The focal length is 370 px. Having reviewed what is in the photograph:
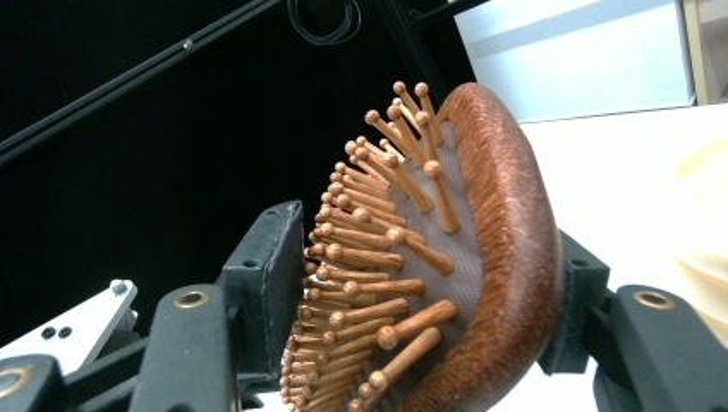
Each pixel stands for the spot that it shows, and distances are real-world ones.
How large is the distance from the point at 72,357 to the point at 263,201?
120.0 centimetres

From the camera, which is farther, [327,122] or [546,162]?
[327,122]

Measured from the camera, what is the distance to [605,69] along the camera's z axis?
4.186 feet

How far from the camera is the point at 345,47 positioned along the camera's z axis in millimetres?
1416

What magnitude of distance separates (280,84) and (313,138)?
8.67 inches

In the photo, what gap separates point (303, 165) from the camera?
4.569 ft

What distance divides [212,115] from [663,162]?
3.806 ft

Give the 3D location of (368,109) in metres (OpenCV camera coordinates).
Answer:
(0.021, -0.391, 1.509)

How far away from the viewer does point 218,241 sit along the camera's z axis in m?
1.245

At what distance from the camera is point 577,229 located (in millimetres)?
323

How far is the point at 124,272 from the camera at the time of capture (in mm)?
1106

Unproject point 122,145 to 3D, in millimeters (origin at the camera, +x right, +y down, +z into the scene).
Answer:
(-678, -171, 1047)

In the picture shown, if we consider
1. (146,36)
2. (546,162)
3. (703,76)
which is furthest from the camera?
(703,76)

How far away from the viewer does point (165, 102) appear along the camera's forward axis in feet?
3.595

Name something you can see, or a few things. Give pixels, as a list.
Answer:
- hairbrush (481, 241)

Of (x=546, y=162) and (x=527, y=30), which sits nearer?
(x=546, y=162)

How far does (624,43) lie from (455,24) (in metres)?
0.539

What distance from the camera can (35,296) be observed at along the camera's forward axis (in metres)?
1.003
